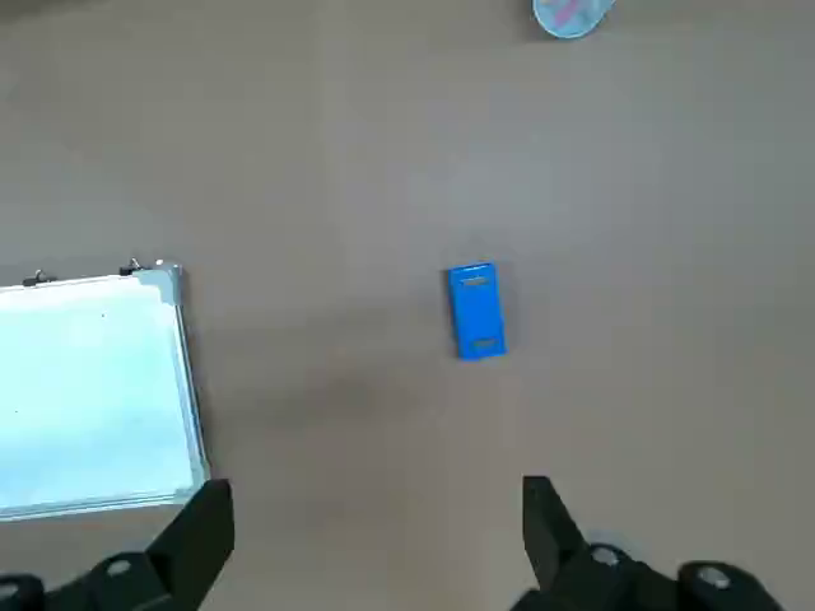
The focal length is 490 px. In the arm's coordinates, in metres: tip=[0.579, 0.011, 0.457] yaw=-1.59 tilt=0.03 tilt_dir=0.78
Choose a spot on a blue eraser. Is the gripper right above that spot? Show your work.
Blue eraser: at (479, 311)
Where the gripper would land: (410, 316)
Offset right in the picture: about 0.080 m
Offset up in the picture: about 0.010 m
Picture right, in the arm's axes = (cos(yaw), sin(yaw)) = (cos(-1.59), sin(-1.59)) = (-0.019, -1.000)
Picture up, in the arm's axes = (-sin(yaw), cos(yaw)) = (1.000, -0.019)
Move = offset right * picture right + offset up * picture up = 0.080 * (-0.019, -1.000) + 0.010 * (1.000, -0.019) = (0.008, -0.080) m
Target = tip + move = (0.579, 0.011) + (0.008, -0.080) = (0.587, -0.069) m
Length of the move = sqrt(0.008^2 + (-0.080)^2) = 0.080 m
Lined up (within 0.02 m)? 0.080 >= 0.02, so no
